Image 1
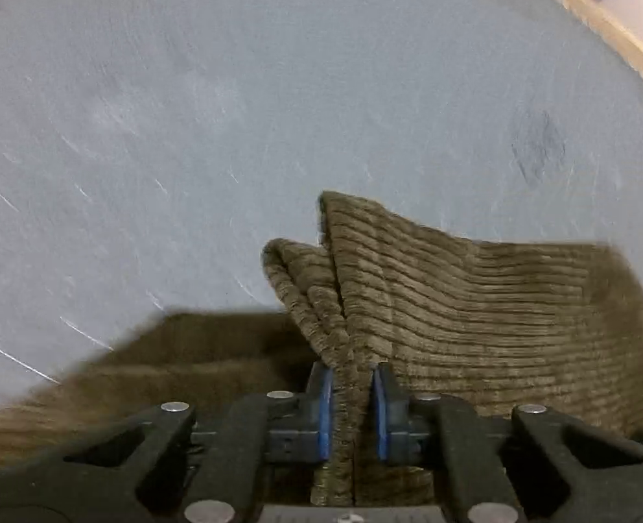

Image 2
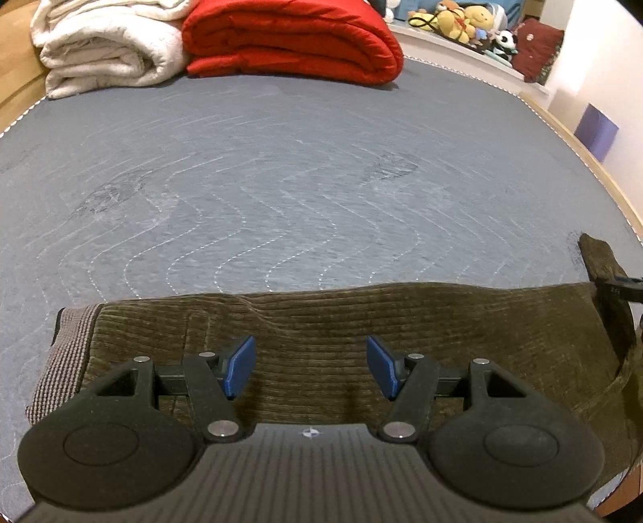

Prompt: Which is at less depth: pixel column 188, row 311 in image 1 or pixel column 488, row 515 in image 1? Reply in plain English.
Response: Of pixel column 188, row 311 in image 1 and pixel column 488, row 515 in image 1, nearest the camera position is pixel column 488, row 515 in image 1.

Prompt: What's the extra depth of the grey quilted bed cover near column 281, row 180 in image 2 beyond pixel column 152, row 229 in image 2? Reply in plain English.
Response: With pixel column 152, row 229 in image 2 set to zero depth, the grey quilted bed cover near column 281, row 180 in image 2 sits at 7.6 cm.

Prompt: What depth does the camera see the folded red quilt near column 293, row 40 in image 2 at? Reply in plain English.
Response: Relative to the camera, the folded red quilt near column 293, row 40 in image 2 sits at a depth of 61.0 cm.

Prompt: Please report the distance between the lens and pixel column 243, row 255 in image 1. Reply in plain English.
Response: By my estimate, pixel column 243, row 255 in image 1 is 27.8 cm from the camera.

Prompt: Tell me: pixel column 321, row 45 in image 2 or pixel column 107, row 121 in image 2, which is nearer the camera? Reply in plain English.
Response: Comparing pixel column 321, row 45 in image 2 and pixel column 107, row 121 in image 2, the smaller distance from the camera belongs to pixel column 107, row 121 in image 2.

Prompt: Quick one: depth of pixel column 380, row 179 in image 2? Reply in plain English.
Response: The distance between the camera and pixel column 380, row 179 in image 2 comes out to 44.6 cm.

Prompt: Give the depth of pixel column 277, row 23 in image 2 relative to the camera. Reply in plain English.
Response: Seen from the camera, pixel column 277, row 23 in image 2 lies at a depth of 55.2 cm.

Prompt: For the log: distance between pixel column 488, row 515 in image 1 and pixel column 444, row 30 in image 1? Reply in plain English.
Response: The real-world distance between pixel column 488, row 515 in image 1 and pixel column 444, row 30 in image 1 is approximately 60.1 cm.

